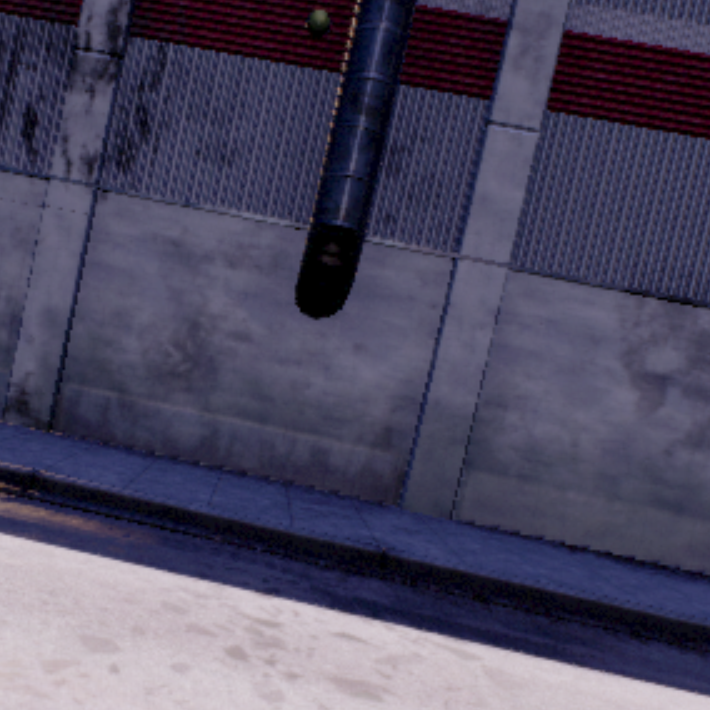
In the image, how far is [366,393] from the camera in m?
15.9

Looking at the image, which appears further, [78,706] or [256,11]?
[256,11]

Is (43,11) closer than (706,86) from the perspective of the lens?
Yes

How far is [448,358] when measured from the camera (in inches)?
623

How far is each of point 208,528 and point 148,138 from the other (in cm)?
834

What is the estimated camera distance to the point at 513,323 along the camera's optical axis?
16.2 metres

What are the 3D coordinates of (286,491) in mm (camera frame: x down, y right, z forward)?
(2511, -1331, 14539)

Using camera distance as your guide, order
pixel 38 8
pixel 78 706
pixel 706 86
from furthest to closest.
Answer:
pixel 706 86 → pixel 38 8 → pixel 78 706

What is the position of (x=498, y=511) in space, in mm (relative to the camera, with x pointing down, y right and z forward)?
(3053, 2606, 16117)

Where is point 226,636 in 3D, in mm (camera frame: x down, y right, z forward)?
(2547, -1181, 7003)

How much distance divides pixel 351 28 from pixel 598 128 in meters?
5.12

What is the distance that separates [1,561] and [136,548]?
198 cm

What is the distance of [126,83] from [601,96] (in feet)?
29.4

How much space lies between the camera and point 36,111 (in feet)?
49.8

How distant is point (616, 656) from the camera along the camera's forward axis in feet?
32.3

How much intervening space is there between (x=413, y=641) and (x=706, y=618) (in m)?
5.49

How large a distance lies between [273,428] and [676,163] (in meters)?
8.92

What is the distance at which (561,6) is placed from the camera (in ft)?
52.9

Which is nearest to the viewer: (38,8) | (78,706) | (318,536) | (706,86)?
(78,706)

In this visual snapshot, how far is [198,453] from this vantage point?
15456 mm

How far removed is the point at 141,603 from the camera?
724 cm

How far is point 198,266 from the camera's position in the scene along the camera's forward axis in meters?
15.5

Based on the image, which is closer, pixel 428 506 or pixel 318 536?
pixel 318 536
